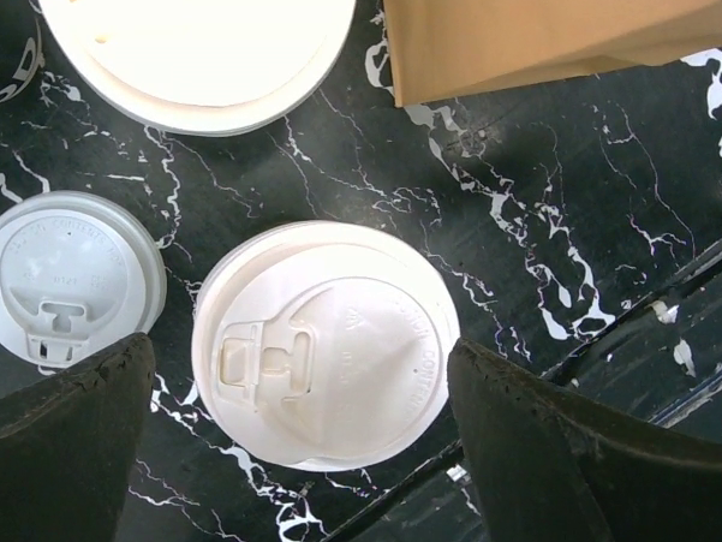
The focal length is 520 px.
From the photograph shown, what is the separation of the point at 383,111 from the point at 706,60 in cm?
18.8

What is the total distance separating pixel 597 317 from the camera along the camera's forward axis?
1.082ft

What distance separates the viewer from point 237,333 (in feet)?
0.503

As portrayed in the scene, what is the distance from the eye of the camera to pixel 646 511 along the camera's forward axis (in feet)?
0.210

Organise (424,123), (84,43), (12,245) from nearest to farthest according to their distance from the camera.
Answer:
(84,43), (12,245), (424,123)

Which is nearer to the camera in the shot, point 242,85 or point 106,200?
point 242,85

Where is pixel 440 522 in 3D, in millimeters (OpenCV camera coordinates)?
(51, 162, 338)

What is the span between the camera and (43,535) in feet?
0.260

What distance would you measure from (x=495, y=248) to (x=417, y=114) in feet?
0.285

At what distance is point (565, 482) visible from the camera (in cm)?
8.3

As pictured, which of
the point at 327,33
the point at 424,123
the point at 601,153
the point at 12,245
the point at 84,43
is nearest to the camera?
the point at 84,43

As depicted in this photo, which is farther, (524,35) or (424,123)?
(424,123)

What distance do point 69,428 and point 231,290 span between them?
7.2 cm

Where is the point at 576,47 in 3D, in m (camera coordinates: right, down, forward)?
(0.052, -0.054, 0.131)

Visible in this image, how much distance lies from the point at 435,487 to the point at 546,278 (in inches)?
5.77

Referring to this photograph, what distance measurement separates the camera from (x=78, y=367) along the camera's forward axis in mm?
107

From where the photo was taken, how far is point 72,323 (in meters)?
0.239

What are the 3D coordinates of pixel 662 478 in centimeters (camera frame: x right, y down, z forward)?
(3.4, 2.4, 6.1)

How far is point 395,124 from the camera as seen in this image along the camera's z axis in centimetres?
27.4

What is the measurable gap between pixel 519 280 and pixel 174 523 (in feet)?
0.810

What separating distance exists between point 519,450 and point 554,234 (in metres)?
0.232

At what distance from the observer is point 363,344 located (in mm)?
166

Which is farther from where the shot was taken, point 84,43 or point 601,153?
point 601,153
